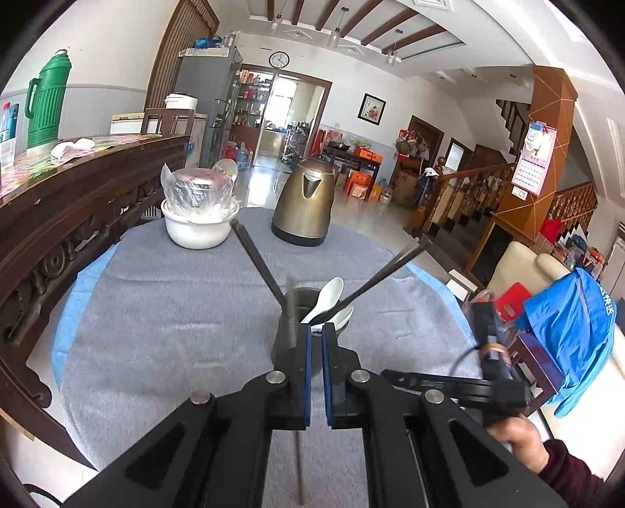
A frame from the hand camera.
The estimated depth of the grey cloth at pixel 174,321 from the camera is 11.6 inches.
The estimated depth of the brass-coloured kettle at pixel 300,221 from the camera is 21.6 inches.
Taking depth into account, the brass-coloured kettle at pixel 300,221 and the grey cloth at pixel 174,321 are 14.1 inches apart.
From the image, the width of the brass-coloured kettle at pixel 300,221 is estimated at 4.9 inches.
